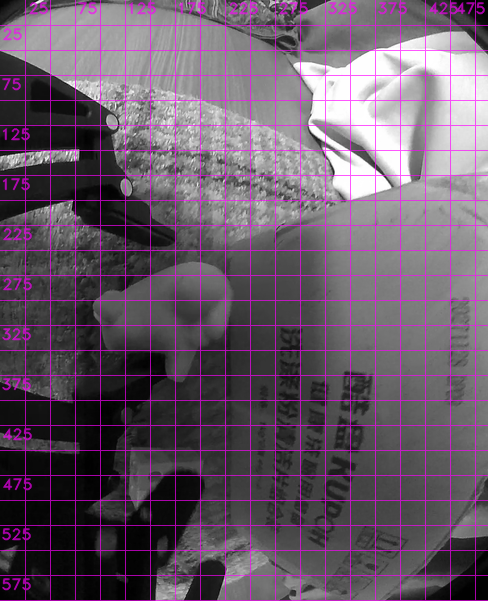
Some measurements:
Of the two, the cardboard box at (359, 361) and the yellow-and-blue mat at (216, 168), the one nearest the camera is the cardboard box.
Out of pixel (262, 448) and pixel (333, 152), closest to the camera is pixel (262, 448).
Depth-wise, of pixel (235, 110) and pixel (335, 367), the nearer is pixel (335, 367).
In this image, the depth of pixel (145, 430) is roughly 0.112 m.
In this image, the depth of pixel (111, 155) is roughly 0.065 m.
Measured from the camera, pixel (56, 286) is 0.090 m away.
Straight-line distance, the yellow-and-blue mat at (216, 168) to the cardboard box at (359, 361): 0.153 m.
